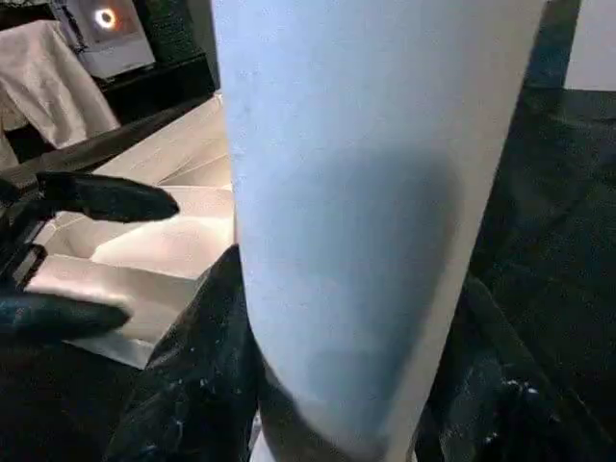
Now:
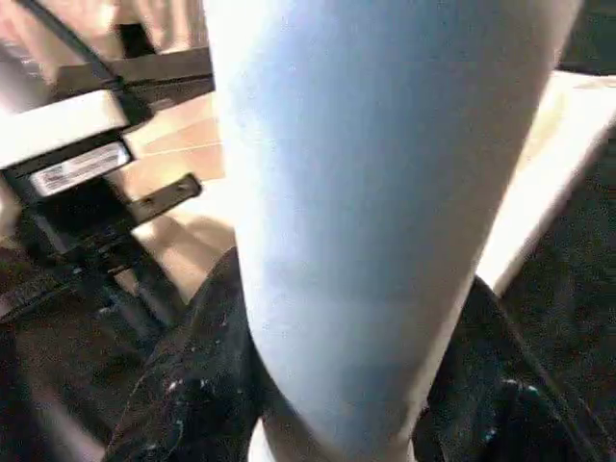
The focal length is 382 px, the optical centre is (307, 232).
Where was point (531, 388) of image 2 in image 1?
on the gripper
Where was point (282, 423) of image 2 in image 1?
on the gripper
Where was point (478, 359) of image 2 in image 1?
on the gripper
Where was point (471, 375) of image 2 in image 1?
on the gripper
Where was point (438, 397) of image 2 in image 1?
on the gripper
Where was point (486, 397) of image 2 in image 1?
on the gripper
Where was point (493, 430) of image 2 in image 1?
on the gripper
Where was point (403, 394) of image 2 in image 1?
on the gripper
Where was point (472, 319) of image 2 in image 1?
on the gripper
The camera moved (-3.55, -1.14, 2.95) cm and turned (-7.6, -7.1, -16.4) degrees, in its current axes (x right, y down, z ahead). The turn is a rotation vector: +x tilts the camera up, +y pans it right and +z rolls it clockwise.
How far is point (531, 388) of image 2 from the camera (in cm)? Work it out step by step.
Match in image 1: it moves with the camera, so can't triangulate
Depth by eye ≈ 5.8 cm
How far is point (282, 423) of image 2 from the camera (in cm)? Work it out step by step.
Match in image 1: it moves with the camera, so can't triangulate
Depth by eye ≈ 7.8 cm
